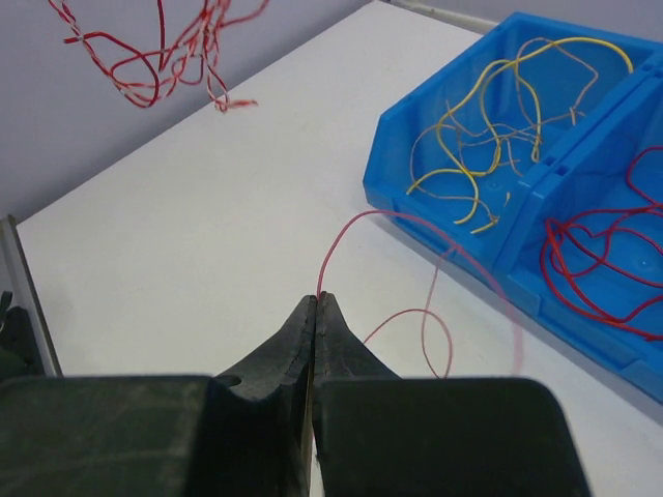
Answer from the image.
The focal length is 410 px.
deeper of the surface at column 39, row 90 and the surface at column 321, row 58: surface at column 321, row 58
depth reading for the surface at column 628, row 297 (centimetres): 33.3
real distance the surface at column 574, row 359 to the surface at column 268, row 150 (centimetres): 42.1
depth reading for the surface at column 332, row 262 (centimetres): 42.4
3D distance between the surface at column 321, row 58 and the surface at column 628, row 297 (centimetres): 54.2
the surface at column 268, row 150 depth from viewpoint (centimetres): 54.8
